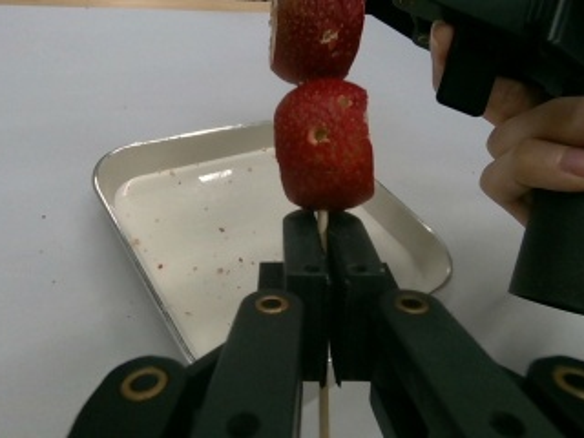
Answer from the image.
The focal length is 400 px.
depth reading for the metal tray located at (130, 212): 197 mm
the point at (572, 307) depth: 117 mm
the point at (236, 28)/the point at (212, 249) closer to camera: the point at (212, 249)
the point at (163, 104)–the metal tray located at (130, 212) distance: 115 mm
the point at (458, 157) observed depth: 339 mm
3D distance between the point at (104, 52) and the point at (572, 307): 346 mm
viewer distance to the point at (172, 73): 315 mm
